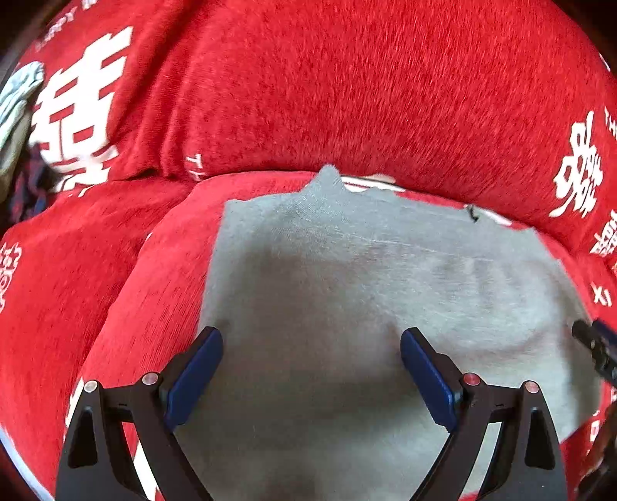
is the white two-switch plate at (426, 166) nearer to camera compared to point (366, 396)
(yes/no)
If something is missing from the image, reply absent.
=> absent
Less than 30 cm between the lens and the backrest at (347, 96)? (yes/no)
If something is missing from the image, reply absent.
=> yes
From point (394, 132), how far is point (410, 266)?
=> 13.8 cm
